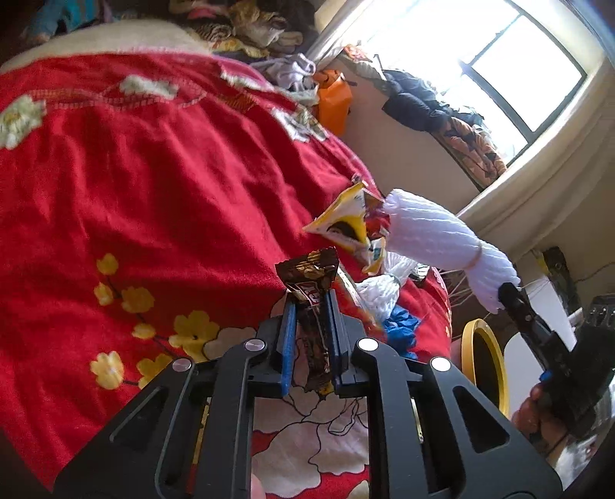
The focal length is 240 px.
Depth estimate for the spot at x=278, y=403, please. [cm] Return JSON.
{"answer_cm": 12.4}
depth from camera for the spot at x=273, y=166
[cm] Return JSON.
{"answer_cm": 26.0}
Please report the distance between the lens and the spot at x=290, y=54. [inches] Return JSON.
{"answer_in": 50.3}
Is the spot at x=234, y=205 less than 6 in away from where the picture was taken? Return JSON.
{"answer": false}
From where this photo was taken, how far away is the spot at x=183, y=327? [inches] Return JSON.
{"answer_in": 5.0}
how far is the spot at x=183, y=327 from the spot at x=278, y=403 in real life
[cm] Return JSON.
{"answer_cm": 7.7}
